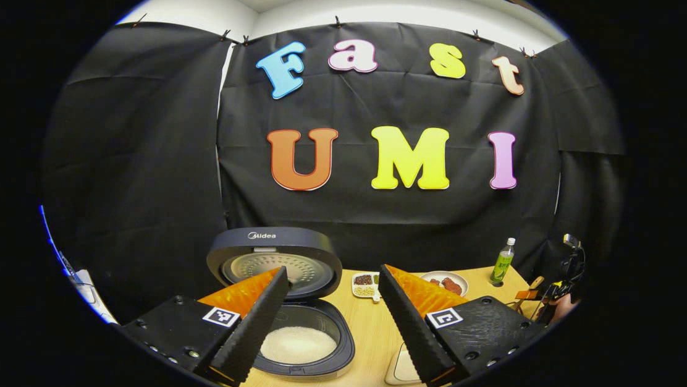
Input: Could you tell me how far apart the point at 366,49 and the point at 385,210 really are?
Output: Around 856 millimeters.
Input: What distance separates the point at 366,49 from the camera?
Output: Around 690 millimeters.
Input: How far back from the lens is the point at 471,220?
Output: Around 723 millimeters.
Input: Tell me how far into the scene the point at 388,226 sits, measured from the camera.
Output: Around 797 millimeters.
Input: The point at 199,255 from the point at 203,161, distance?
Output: Around 503 millimeters.
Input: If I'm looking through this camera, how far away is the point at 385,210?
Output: Around 807 millimeters.
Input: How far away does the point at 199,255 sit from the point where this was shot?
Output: Around 706 millimeters.
